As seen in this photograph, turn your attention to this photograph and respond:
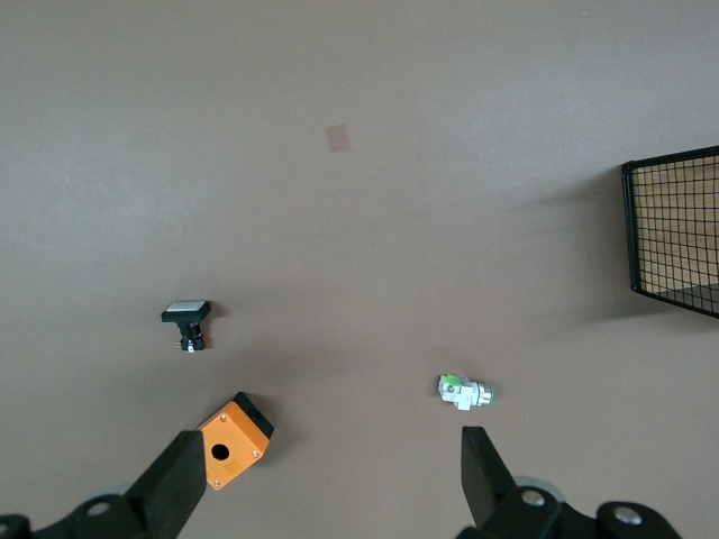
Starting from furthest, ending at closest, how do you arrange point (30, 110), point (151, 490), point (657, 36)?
point (30, 110) > point (657, 36) > point (151, 490)

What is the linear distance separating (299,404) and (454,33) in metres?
0.489

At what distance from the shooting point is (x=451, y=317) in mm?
543

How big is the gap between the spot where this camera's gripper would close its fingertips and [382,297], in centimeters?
38.0

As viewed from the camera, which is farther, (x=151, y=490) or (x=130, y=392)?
(x=130, y=392)

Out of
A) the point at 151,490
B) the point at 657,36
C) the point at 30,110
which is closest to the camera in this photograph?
the point at 151,490

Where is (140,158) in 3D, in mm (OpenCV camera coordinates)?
(-269, -140, 524)

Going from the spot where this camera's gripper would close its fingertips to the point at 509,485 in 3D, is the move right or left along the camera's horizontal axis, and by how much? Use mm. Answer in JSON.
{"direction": "right", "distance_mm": 49}

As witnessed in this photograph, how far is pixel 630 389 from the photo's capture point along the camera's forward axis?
55.1 cm

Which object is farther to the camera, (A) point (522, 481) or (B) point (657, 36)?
(A) point (522, 481)

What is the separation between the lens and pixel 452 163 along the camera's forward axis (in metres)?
0.514

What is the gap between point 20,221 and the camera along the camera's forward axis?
541 mm

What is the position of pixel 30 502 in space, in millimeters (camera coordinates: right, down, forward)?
(-462, 318, 602)

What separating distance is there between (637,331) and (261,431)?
0.486 meters

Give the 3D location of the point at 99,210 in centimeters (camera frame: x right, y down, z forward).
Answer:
(-32.7, -7.9, 53.5)

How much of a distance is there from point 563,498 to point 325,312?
15.95 inches

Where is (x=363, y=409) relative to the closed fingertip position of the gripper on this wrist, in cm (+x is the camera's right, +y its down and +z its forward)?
(1.1, 11.4, 40.2)

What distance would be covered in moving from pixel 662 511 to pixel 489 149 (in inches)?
20.90

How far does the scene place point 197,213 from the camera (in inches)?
20.97

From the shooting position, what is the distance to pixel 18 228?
54.2 centimetres

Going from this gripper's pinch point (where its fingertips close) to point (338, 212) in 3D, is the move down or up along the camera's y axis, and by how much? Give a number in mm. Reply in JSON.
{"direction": "up", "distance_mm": 137}

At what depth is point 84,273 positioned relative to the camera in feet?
1.801

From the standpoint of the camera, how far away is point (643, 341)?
0.541m

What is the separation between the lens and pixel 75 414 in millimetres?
580

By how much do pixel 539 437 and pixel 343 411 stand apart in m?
0.259

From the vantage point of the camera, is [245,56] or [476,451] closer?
[476,451]
